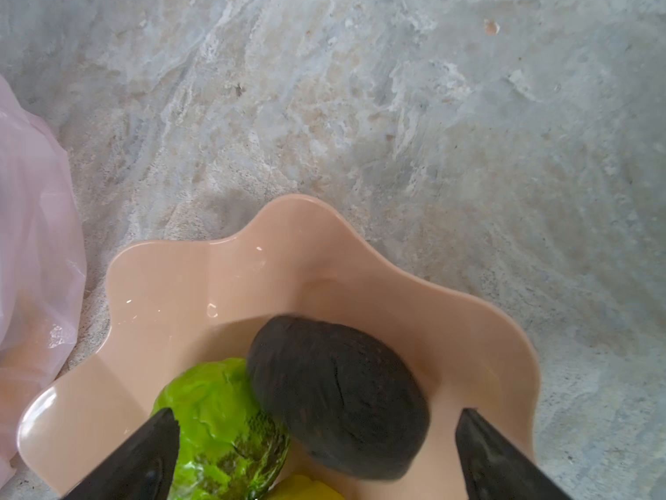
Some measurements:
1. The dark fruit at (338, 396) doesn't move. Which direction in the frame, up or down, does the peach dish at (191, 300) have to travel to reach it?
down
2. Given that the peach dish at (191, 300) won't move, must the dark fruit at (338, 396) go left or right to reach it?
left
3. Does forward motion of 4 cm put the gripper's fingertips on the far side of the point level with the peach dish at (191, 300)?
No.
